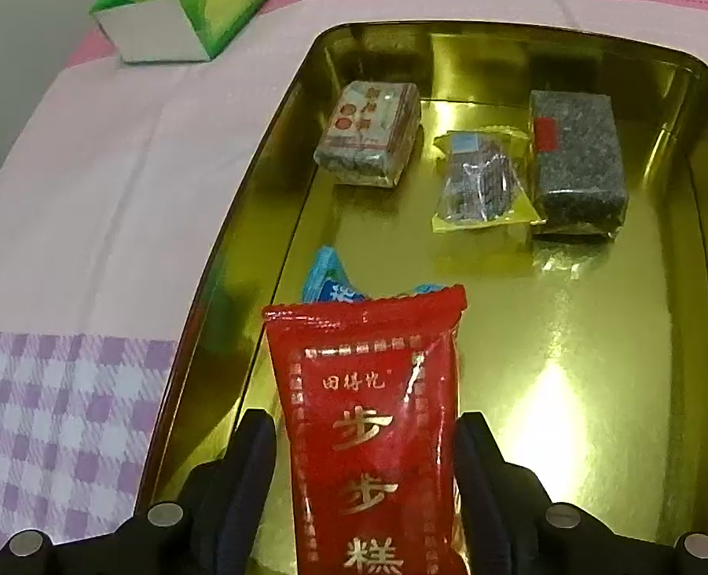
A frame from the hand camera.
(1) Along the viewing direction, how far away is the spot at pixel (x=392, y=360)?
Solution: 128 millimeters.
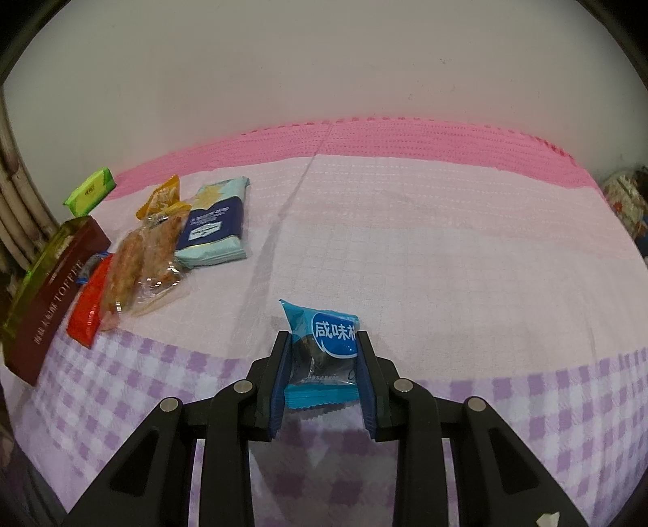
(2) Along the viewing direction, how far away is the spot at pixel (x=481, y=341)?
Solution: 118 millimeters.
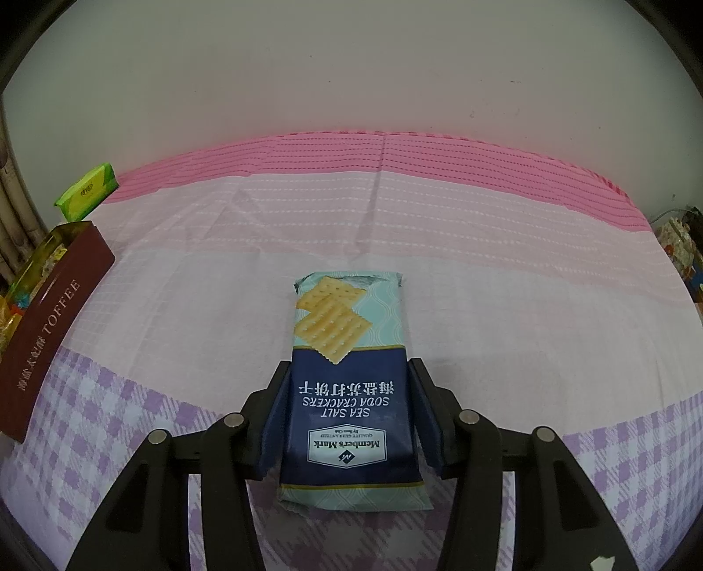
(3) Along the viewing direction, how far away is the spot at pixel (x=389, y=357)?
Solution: 114 millimeters.
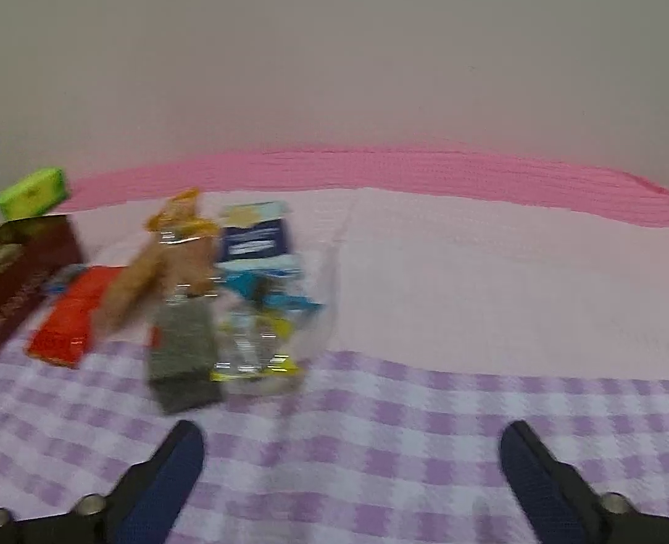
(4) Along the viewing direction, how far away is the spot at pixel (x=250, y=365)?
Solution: 183 millimeters.
